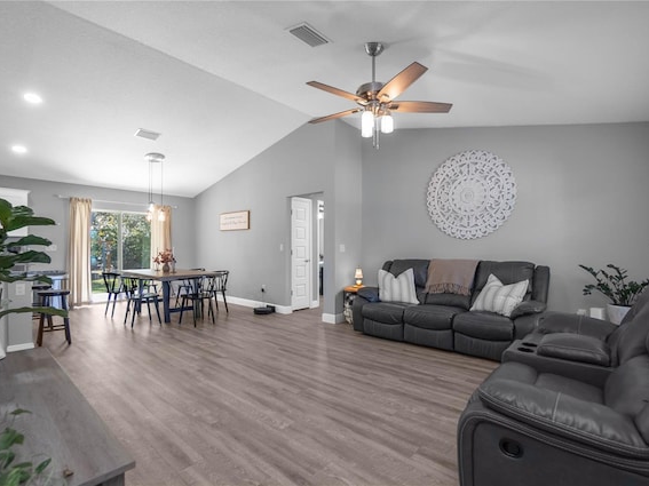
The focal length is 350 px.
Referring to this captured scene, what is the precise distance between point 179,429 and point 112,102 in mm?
4121

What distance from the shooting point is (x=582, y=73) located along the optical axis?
3.07 metres

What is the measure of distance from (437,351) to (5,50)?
548 cm

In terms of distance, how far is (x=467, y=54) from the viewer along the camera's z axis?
2.99 metres

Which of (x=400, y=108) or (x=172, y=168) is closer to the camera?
(x=400, y=108)

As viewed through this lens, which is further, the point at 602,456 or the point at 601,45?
the point at 601,45

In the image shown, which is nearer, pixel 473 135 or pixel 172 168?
pixel 473 135

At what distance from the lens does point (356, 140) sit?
19.2 ft

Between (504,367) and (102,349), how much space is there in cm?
423

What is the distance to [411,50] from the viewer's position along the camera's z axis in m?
3.06

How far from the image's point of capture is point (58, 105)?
4482 millimetres

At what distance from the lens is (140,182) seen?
737cm

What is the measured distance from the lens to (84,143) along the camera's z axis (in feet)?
18.0

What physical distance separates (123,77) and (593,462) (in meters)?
5.11

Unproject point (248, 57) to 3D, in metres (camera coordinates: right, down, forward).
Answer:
(-0.75, -1.85, 3.52)

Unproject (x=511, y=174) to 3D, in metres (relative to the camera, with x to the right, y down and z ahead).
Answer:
(2.43, -0.89, 4.57)

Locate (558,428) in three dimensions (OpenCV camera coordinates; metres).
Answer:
(0.84, 0.67, 1.26)

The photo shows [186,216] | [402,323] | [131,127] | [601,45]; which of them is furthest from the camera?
[186,216]

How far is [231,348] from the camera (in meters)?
4.18

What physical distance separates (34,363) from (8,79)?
3.94 meters

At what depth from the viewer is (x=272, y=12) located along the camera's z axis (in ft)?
9.02

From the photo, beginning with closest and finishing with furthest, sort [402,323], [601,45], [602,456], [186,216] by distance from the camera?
[602,456] → [601,45] → [402,323] → [186,216]

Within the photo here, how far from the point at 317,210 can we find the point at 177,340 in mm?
3691
